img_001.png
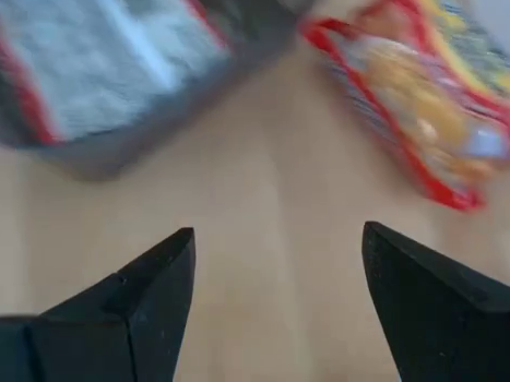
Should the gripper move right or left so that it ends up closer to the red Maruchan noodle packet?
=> right
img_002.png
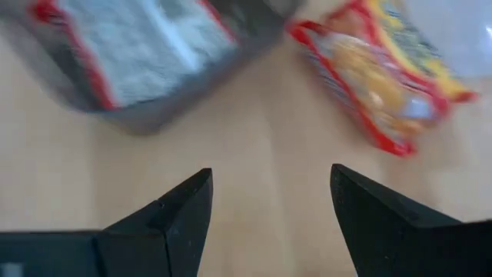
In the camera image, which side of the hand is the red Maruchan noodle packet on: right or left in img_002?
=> right
